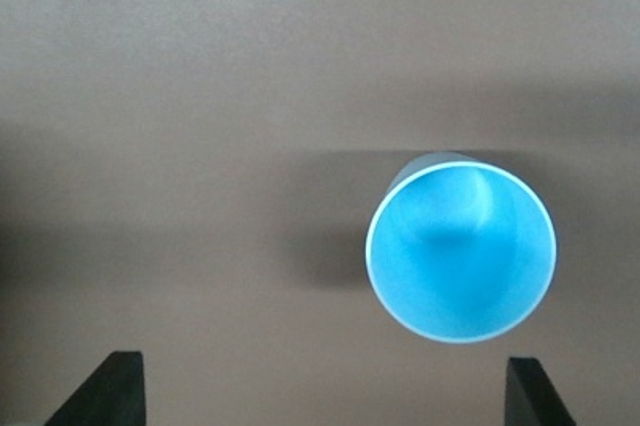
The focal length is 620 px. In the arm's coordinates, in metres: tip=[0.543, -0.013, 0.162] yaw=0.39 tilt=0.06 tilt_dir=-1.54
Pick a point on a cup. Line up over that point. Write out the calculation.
Cup: pixel (460, 236)
Going straight down, the gripper lands at: (352, 226)
Error right in the picture ≈ 0.058 m
Error up in the picture ≈ -0.006 m
Picture right, in the arm's axes = (cos(yaw), sin(yaw)) = (cos(0.39), sin(0.39)) = (0.925, 0.380)
Picture up, in the arm's axes = (-sin(yaw), cos(yaw)) = (-0.380, 0.925)
Move = error right × picture right + error up × picture up = 0.058 × (0.925, 0.380) + (-0.006) × (-0.380, 0.925) = (0.056, 0.016) m
Goal = tip + move = (0.543, -0.013) + (0.056, 0.016) = (0.599, 0.003) m
Distance to move = √(0.056² + 0.016²) = 0.058 m
Already lined up (within 0.02 m)? 0.058 ≥ 0.02, so no
